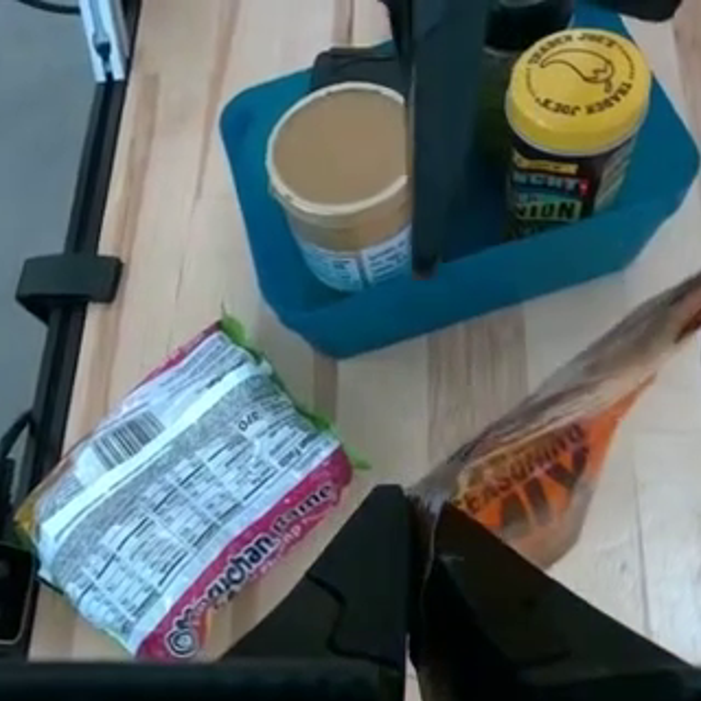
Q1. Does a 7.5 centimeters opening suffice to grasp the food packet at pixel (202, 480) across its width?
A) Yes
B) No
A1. B)

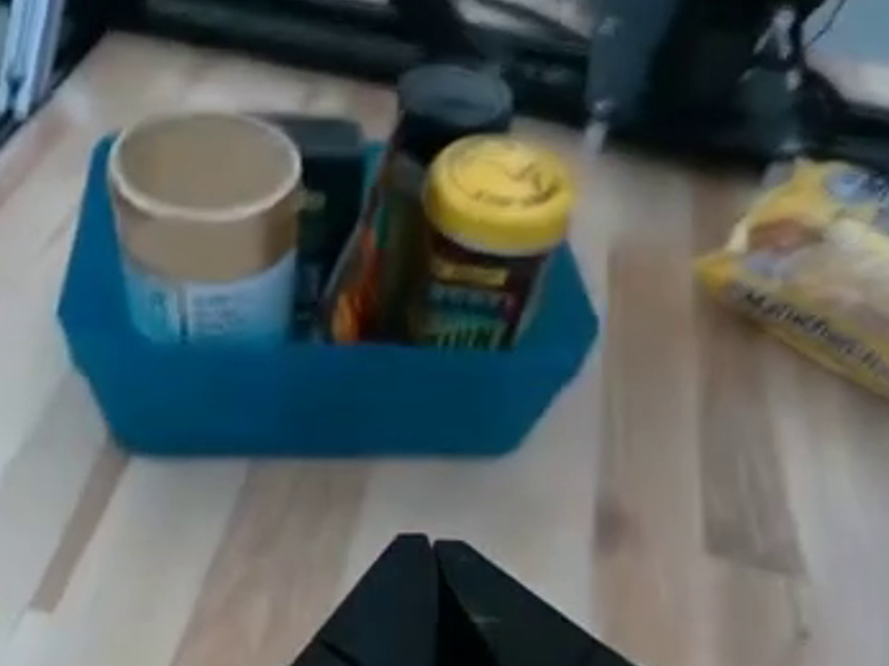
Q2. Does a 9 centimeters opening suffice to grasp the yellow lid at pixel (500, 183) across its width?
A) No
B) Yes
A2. B)

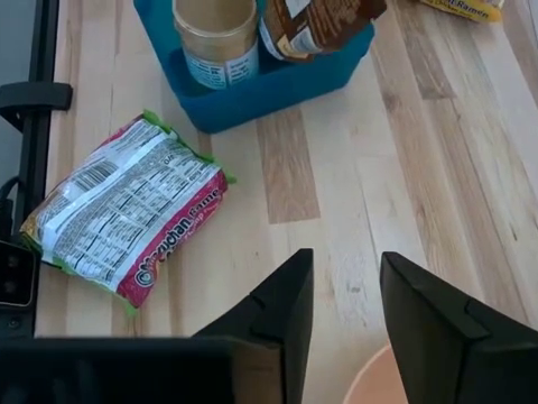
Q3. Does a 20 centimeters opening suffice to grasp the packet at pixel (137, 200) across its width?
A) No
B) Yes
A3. B)

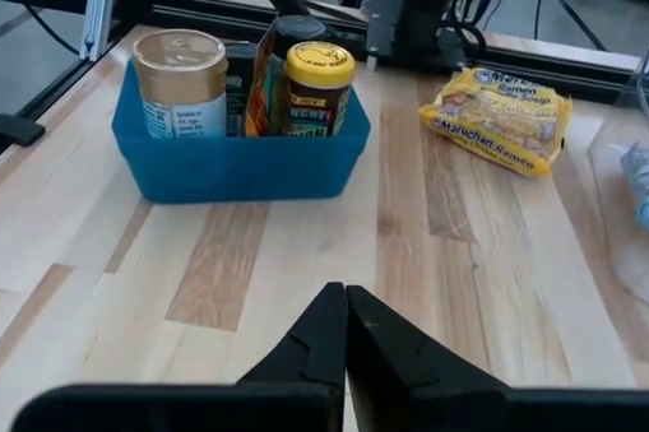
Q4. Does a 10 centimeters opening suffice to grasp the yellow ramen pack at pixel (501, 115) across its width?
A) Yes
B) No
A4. B)

